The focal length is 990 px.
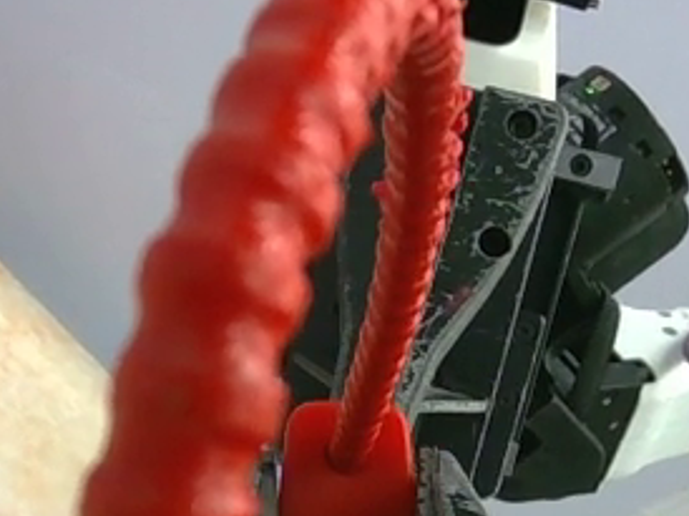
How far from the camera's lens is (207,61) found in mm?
804

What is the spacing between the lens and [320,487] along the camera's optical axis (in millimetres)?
117

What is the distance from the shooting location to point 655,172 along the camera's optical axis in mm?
325

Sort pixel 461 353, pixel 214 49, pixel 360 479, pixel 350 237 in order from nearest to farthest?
pixel 360 479, pixel 350 237, pixel 461 353, pixel 214 49

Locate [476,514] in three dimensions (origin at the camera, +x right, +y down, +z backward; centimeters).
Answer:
(1.5, 3.0, -11.2)

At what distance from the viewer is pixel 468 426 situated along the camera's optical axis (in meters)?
0.25

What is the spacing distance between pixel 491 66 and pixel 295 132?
225mm

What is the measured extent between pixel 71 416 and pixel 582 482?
0.42 metres

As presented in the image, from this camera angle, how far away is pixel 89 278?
830 millimetres

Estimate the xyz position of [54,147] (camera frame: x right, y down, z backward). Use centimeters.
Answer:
(-24.0, -9.0, -82.2)

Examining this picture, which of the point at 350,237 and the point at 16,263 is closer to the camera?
the point at 350,237

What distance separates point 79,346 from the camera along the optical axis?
0.78 m

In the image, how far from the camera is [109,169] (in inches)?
32.29

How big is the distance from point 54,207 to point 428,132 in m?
0.78

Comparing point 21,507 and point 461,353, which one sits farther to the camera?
point 21,507

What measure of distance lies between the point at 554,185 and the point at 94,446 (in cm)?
49.8

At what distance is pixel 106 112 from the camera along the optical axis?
815 mm

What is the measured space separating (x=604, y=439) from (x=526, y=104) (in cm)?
18.6

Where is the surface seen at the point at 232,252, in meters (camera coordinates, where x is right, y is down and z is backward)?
(-0.006, 0.000, -0.050)

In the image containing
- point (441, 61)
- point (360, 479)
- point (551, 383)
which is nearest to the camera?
point (441, 61)

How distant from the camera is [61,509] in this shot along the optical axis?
0.58m

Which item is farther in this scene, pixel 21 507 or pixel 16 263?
pixel 16 263

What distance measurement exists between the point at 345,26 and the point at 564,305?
0.30 meters
